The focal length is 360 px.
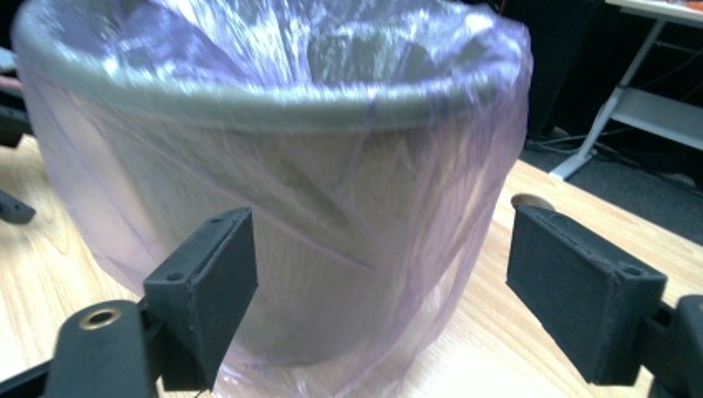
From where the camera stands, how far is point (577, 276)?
0.073 m

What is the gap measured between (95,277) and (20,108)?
7.08 inches

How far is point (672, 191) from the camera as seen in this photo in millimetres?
1641

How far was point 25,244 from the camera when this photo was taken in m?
0.299

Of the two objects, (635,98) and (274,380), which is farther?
(635,98)

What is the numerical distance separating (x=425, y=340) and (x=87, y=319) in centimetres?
23.5

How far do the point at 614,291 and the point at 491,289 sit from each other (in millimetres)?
257

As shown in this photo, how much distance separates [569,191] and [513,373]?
26.7 centimetres

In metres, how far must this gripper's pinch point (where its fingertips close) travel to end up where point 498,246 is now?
0.270

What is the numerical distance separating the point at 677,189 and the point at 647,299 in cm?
217.0

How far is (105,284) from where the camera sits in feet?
0.901

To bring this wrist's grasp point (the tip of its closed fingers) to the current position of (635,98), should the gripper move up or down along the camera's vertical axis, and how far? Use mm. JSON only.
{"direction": "up", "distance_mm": 452}

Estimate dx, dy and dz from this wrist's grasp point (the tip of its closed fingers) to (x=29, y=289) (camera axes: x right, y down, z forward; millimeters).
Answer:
(-248, 58, 154)

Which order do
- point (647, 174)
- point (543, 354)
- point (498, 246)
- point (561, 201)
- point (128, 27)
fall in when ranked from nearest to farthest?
point (128, 27), point (543, 354), point (498, 246), point (561, 201), point (647, 174)

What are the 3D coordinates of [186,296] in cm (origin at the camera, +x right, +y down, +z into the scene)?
(-2.9, 1.7, 6.4)

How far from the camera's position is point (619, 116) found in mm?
1598

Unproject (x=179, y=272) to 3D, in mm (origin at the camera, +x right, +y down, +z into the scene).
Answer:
(-32, 13, 67)

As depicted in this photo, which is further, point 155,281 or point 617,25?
point 617,25

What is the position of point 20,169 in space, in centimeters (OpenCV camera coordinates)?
(-34.3, -3.1, 37.2)

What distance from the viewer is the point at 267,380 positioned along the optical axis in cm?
22.8

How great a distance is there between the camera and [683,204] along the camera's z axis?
157.2 centimetres

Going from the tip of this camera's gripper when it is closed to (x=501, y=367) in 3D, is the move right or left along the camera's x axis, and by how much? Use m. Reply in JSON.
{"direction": "right", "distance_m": 0.098}

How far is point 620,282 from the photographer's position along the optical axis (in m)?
0.063

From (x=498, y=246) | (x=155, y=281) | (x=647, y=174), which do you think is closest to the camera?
(x=155, y=281)

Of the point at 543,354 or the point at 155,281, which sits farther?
the point at 543,354

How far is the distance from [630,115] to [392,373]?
1.870 meters

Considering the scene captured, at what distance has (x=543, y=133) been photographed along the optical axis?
171.2cm
